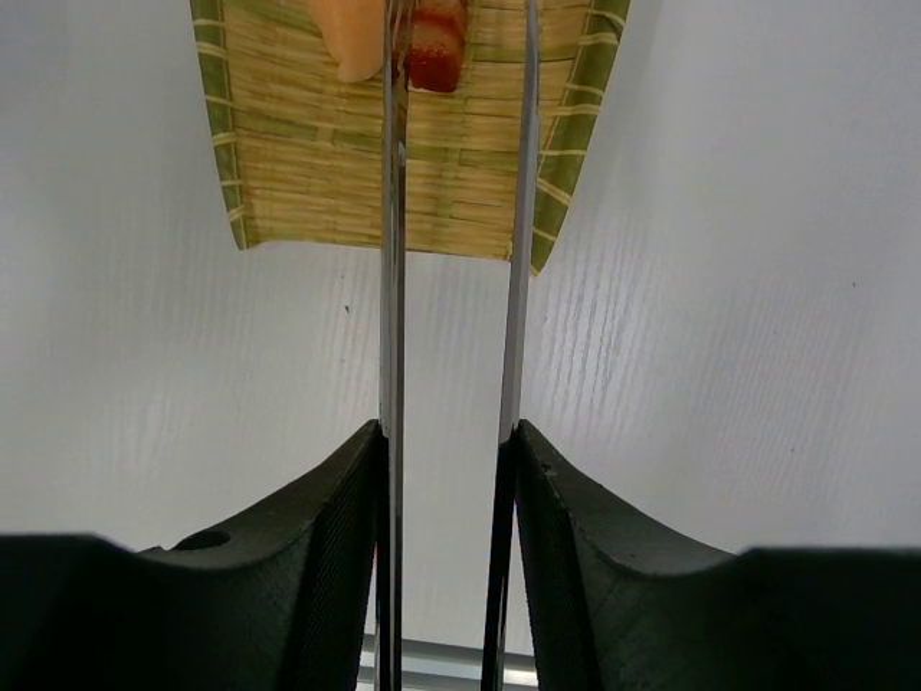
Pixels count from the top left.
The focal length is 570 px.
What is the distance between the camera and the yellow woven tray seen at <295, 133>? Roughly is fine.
approx. 9 inches
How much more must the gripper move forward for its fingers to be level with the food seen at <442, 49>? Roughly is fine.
approx. 6 inches
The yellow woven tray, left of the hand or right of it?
left
